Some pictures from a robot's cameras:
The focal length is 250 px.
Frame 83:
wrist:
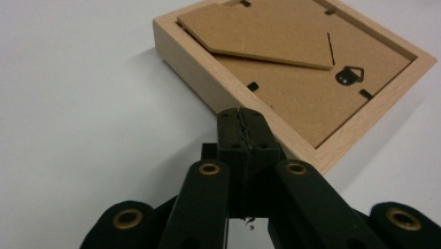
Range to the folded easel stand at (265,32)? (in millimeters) 152
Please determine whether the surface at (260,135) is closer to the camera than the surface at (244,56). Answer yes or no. Yes
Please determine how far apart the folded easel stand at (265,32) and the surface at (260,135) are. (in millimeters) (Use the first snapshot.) 95
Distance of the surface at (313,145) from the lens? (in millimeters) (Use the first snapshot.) 112
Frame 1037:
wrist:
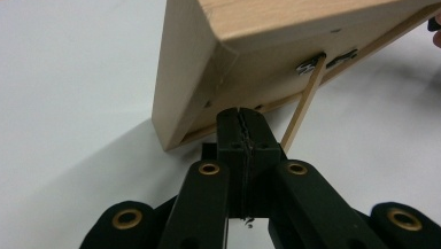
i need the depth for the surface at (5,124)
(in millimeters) 155
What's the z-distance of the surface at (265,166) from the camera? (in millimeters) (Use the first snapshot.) 74
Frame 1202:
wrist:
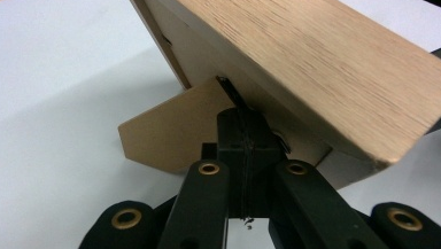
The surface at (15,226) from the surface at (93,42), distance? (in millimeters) 152
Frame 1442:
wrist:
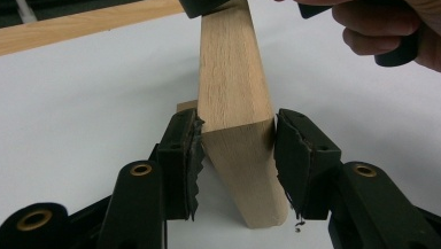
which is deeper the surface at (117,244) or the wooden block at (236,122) wooden block at (236,122)
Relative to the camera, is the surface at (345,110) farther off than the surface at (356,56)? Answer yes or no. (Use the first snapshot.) No
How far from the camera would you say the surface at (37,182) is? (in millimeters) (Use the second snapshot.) 135
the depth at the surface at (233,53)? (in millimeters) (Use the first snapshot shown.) 137
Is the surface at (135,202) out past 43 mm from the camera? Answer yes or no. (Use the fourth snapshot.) Yes
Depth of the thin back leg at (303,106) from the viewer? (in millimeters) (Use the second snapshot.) 132
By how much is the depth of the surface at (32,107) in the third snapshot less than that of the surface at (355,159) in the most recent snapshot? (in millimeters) 76
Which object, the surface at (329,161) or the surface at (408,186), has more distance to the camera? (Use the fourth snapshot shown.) surface at (408,186)
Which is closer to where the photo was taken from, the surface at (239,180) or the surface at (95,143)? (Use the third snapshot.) surface at (239,180)
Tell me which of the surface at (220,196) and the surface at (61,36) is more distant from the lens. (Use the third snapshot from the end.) surface at (61,36)
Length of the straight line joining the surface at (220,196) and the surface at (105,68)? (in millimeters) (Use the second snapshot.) 175
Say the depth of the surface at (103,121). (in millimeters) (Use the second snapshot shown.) 165
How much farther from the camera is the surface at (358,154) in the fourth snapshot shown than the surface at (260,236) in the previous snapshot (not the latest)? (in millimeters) 107
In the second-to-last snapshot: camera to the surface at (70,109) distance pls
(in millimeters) 168
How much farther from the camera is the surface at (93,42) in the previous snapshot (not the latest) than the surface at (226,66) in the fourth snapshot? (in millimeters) 99
